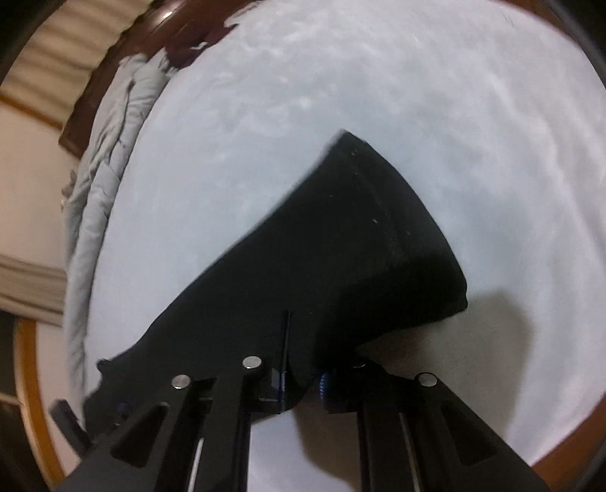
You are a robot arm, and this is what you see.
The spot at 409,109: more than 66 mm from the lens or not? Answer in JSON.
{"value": true}
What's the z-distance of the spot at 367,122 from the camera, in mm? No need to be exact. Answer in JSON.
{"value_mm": 164}
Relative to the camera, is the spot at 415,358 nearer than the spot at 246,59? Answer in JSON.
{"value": true}
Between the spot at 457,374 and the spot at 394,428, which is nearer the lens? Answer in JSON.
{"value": "spot at 394,428"}
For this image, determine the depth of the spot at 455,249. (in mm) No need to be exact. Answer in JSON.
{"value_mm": 110}
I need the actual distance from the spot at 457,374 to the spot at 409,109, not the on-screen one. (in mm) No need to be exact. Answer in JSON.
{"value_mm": 189}
